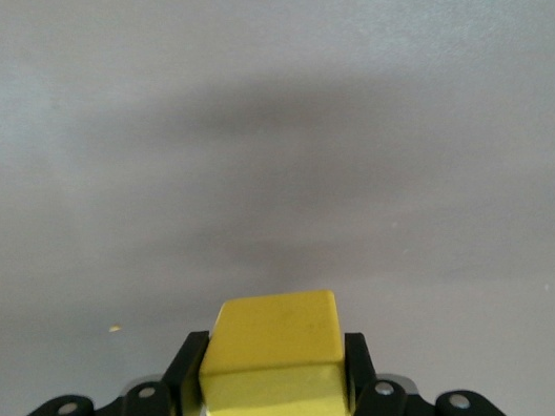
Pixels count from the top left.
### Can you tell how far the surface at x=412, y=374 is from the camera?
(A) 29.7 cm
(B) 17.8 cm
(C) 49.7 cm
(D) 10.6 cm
A

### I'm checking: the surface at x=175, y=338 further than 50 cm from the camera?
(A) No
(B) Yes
A

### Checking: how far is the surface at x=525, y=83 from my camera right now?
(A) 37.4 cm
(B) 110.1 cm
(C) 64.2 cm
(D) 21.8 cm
D

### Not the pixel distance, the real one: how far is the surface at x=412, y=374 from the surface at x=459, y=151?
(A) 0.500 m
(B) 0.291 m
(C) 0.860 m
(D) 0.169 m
D

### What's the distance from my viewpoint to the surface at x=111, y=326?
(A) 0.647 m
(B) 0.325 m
B

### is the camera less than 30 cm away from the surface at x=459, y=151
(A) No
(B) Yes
B

